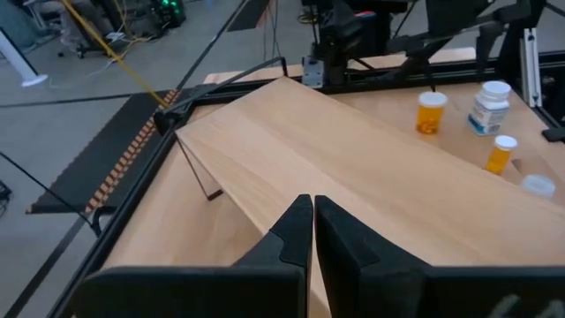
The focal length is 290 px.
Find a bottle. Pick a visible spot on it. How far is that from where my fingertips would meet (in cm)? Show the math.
Where the fingertips would meet: at (311, 211), depth ≈ 11.0 cm
Bottle: at (491, 107), depth ≈ 46.3 cm
Forward = object depth - fingertip depth = 46.3 - 11.0 = 35.3 cm
Right of the fingertips ≈ 32.8 cm
Down from the fingertips ≈ -10.8 cm
Distance = √(forward² + right² + down²) = √(35.3² + 32.8² + (-10.8)²) = 49.4 cm
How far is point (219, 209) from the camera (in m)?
0.476
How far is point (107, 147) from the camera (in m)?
2.190
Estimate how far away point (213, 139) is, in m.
0.373
